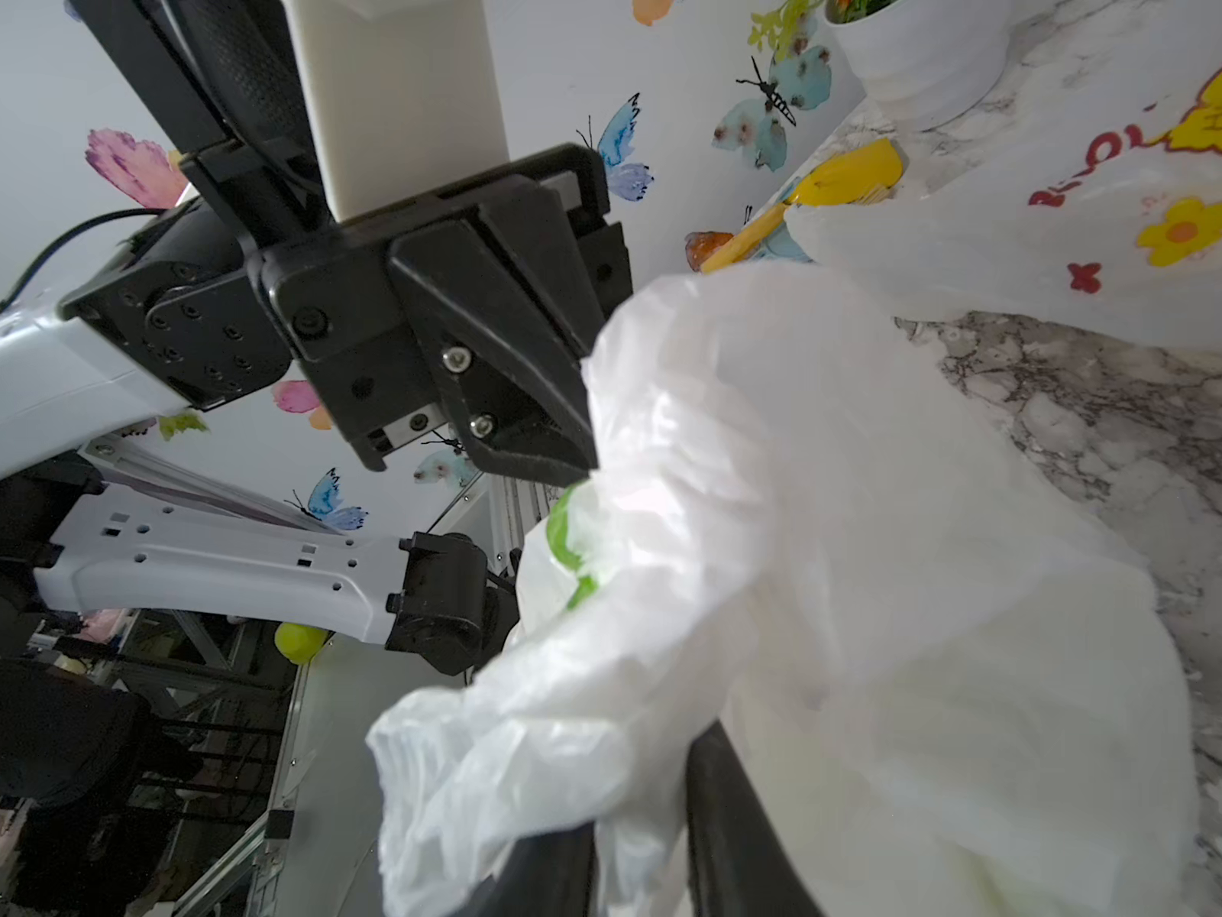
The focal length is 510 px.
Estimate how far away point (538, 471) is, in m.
0.14
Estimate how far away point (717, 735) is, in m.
0.08
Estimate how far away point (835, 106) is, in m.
0.58
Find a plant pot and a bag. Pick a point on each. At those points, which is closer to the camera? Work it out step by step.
Plant pot: at (927, 49), depth ≈ 39.1 cm
Bag: at (1162, 224), depth ≈ 24.6 cm
Compare the depths: 24.6 < 39.1
Answer: bag
